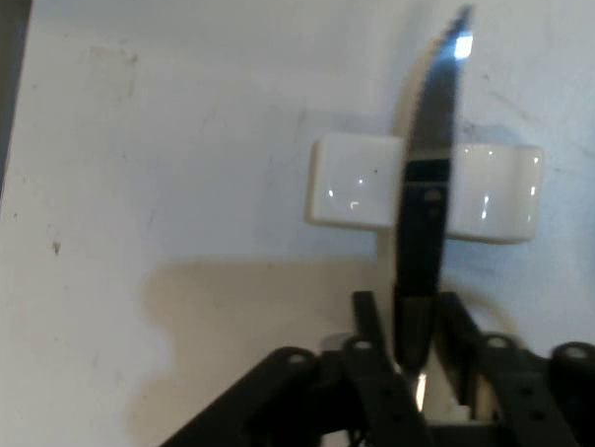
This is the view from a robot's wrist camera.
- Depth to the surface at (397,58), please.
- 0.216 m from the camera.
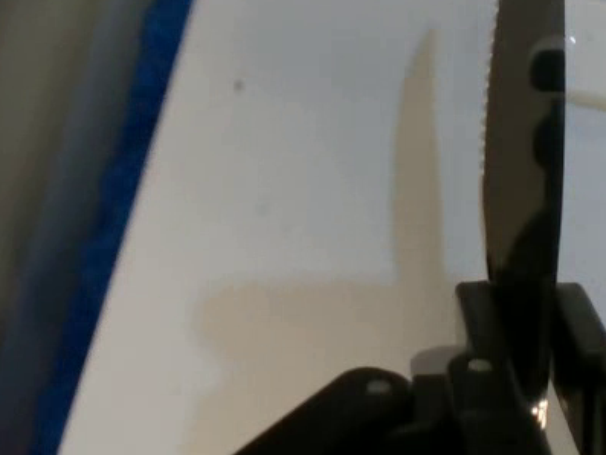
- Depth to the knife at (528,130), please.
- 0.155 m from the camera.
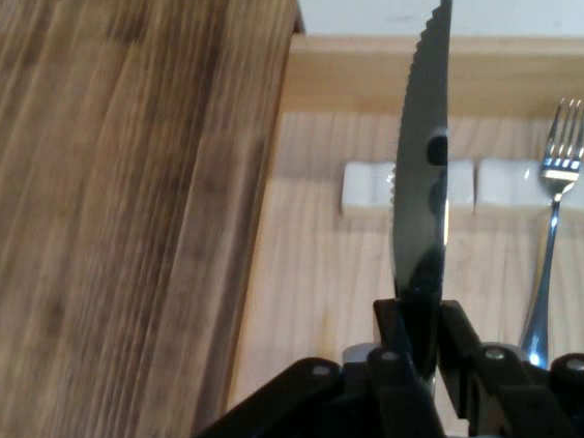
- Depth to the serrated knife at (422,202), please.
- 0.156 m from the camera.
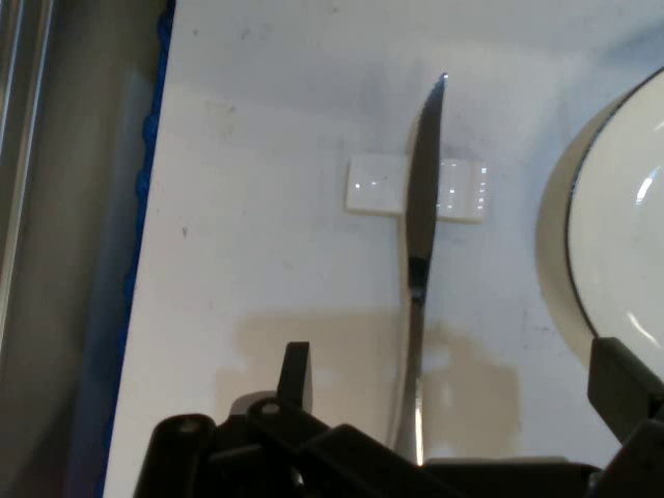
- Depth to the knife at (419,223), please.
- 0.333 m from the camera.
